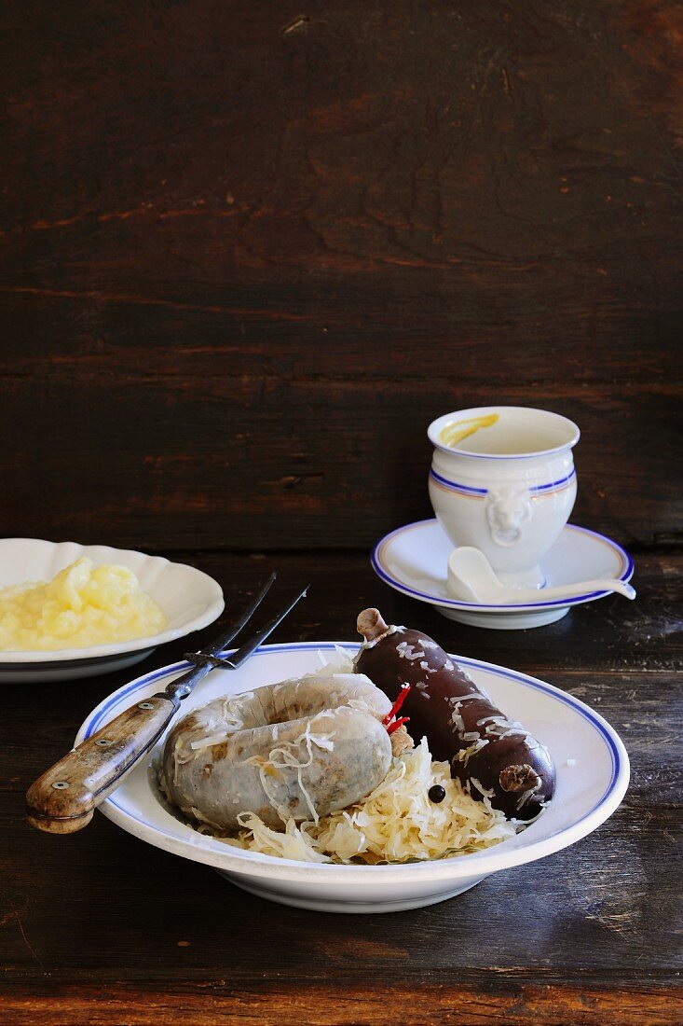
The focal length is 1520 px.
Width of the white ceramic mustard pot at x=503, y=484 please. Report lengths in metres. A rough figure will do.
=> 0.08 metres
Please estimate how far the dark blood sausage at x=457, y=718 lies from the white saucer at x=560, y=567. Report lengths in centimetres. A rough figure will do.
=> 28 centimetres
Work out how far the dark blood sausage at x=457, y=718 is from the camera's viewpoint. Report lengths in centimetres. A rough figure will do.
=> 63 centimetres
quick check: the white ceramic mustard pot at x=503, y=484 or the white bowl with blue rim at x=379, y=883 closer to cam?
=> The white bowl with blue rim
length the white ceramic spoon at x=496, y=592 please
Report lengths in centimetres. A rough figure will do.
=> 10 centimetres
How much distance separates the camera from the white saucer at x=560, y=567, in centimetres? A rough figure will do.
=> 90 centimetres
